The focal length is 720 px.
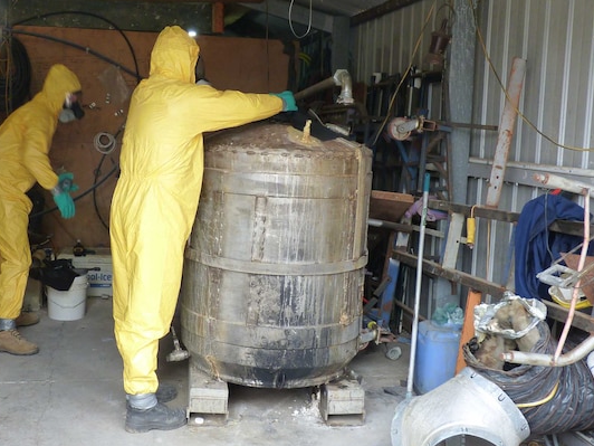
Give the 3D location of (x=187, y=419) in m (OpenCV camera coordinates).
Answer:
(-0.58, 1.03, 3.76)

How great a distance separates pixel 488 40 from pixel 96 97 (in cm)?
374

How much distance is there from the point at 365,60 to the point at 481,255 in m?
3.09

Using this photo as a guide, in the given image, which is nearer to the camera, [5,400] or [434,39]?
[5,400]

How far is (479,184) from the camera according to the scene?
4745 mm

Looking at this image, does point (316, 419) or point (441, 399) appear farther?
point (316, 419)

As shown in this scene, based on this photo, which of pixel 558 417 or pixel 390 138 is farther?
pixel 390 138

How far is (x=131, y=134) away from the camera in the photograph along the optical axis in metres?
3.72

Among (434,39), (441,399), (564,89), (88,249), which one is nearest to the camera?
(441,399)

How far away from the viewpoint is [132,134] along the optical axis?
3.71 metres

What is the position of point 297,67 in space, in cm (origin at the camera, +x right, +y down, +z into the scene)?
(0, -156, 724)

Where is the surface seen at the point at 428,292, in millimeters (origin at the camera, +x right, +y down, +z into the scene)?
(950, 503, 5376)

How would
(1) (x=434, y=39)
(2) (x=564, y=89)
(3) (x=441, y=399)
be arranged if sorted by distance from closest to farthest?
(3) (x=441, y=399) → (2) (x=564, y=89) → (1) (x=434, y=39)

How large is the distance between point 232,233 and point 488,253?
1.53 meters

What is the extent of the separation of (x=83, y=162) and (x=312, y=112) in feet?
11.1

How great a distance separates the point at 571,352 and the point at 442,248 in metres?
1.84

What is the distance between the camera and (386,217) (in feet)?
17.0

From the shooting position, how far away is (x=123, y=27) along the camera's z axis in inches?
269

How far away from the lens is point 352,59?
24.5 feet

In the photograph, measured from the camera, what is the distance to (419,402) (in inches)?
127

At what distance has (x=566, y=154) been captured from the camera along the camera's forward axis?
12.6 ft

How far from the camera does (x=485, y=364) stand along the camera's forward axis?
3.26 meters

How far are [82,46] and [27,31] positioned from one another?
1.71ft
